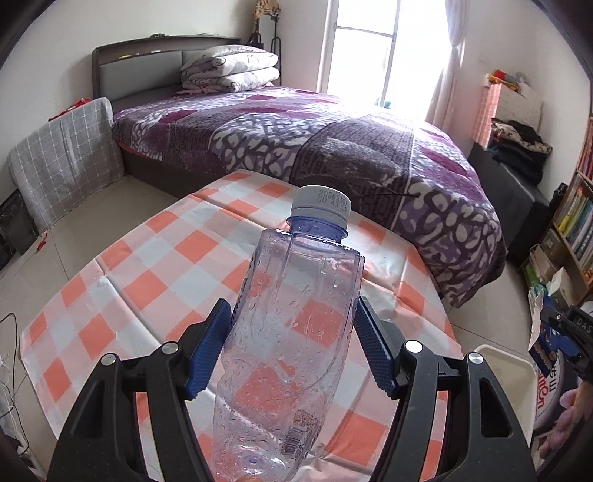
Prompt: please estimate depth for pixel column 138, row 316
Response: 247 millimetres

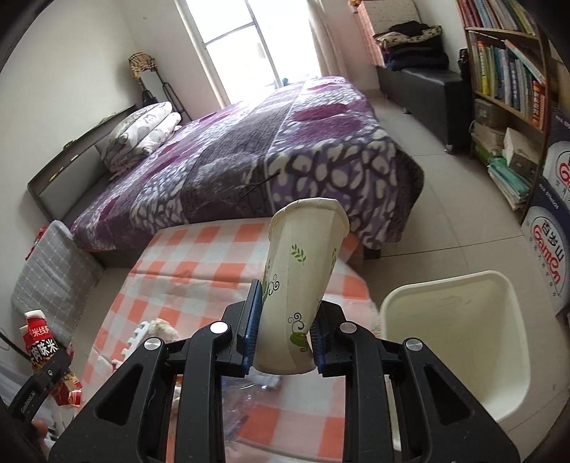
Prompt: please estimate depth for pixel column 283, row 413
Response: 196 millimetres

